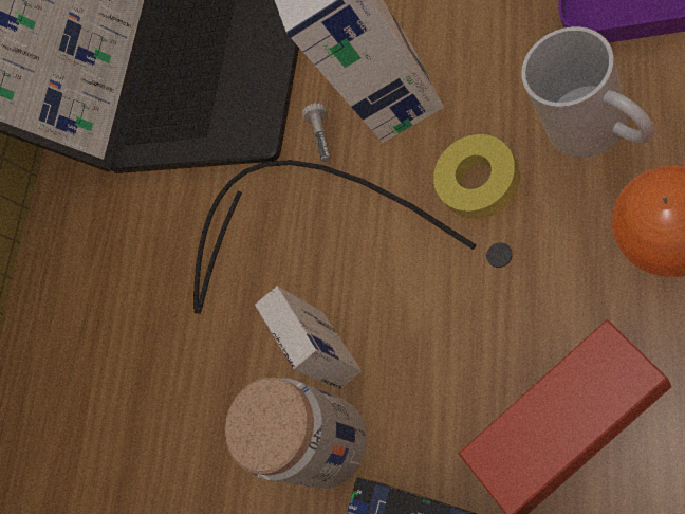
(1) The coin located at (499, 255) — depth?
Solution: 656 millimetres.
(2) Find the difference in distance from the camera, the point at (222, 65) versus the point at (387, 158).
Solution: 118 millimetres.
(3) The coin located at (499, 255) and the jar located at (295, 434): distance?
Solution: 225 millimetres.
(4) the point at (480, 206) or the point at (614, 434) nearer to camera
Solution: The point at (614, 434).
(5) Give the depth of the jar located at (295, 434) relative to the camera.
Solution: 567 millimetres.
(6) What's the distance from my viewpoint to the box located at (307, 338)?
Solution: 613 millimetres.
